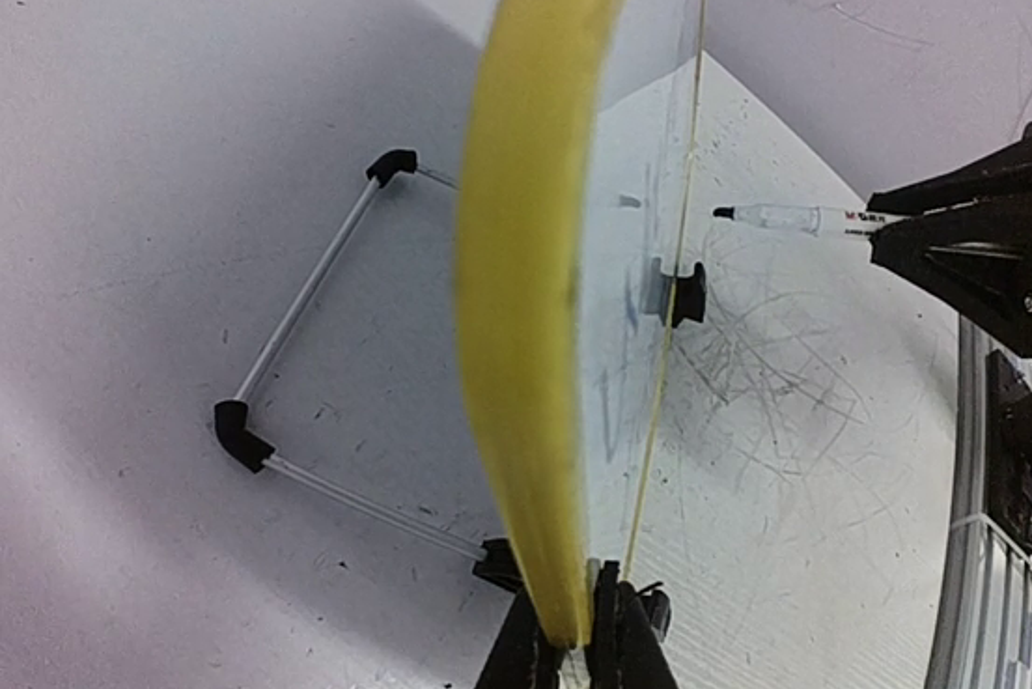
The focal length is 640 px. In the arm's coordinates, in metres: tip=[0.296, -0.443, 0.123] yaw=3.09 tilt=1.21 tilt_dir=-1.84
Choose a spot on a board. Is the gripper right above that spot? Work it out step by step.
Board: at (542, 269)
Spot straight below the gripper: (397, 656)
Gap right in the image ~ -0.039 m (measured parallel to the ground, though from here the point appears right of the landing spot)
Gap up in the image ~ 0.004 m
Image right, in the arm's axes = (cos(yaw), sin(yaw)) = (cos(3.09), sin(3.09)) = (-0.999, 0.052)
Image up, in the arm's axes = (-sin(yaw), cos(yaw)) = (-0.052, -0.999)
Move = gap right * image right + gap up * image up = -0.039 * (-0.999, 0.052) + 0.004 * (-0.052, -0.999) = (0.039, -0.006) m
Target = tip + move = (0.296, -0.443) + (0.039, -0.006) = (0.335, -0.449) m
Length of the move = sqrt(0.039**2 + (-0.006)**2) = 0.039 m
Lined up (within 0.02 m)? 0.039 >= 0.02, so no
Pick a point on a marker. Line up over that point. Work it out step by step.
Marker: at (810, 219)
Spot straight below the gripper: (397, 656)
Gap right in the image ~ 0.085 m
Gap up in the image ~ 0.127 m
Image right, in the arm's axes = (cos(yaw), sin(yaw)) = (cos(3.09), sin(3.09)) = (-0.999, 0.052)
Image up, in the arm's axes = (-sin(yaw), cos(yaw)) = (-0.052, -0.999)
Move = gap right * image right + gap up * image up = 0.085 * (-0.999, 0.052) + 0.127 * (-0.052, -0.999) = (-0.092, -0.122) m
Target = tip + move = (0.296, -0.443) + (-0.092, -0.122) = (0.204, -0.565) m
Length of the move = sqrt((-0.092)**2 + (-0.122)**2) = 0.153 m
Lined up before the move (within 0.02 m)? 0.153 >= 0.02, so no
